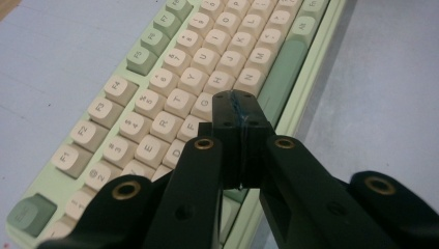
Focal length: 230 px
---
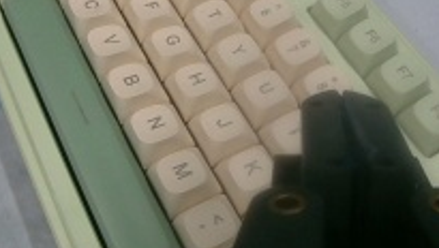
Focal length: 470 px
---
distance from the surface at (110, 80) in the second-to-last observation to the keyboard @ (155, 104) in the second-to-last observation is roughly 40 mm
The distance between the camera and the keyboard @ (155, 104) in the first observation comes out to 151 mm.
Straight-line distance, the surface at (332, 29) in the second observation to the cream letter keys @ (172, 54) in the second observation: 60 mm.
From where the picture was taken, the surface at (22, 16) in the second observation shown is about 177 mm away.
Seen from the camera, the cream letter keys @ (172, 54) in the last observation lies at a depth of 167 mm.
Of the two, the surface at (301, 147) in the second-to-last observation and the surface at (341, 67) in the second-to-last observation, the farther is the surface at (341, 67) in the second-to-last observation.
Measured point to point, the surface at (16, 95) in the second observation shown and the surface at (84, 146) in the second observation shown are 36 mm apart.
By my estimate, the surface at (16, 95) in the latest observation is 168 mm from the camera.
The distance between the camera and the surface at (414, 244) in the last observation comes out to 67 mm.
